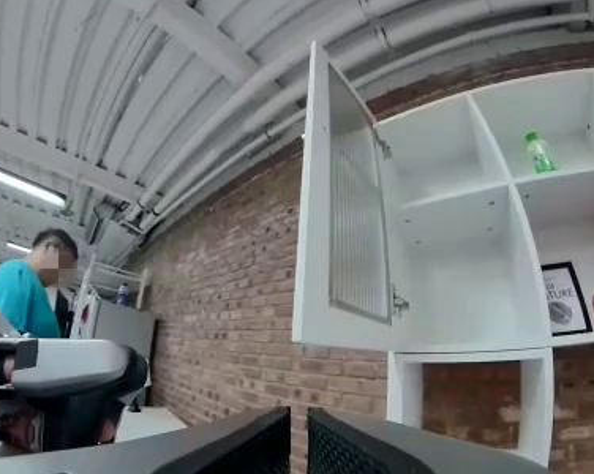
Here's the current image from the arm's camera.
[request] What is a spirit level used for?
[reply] It is used to check whether a surface is perfectly horizontal or vertical.
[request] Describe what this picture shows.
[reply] A low, wide-angle view of a room with a brick wall, a white shelving unit with an open cabinet door, a white ceiling with pipes, and a person in a teal top at the left.
[request] what is distance of pixel (299, 127) to the camera
[reply] 1.564 metres
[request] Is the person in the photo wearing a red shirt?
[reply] No, it's teal.
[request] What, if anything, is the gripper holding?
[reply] Nothing.
[request] Which is at a greater distance from the camera, the ribbed panel at pixel (343, 215) or pixel (130, 353)?
[reply] the ribbed panel at pixel (343, 215)
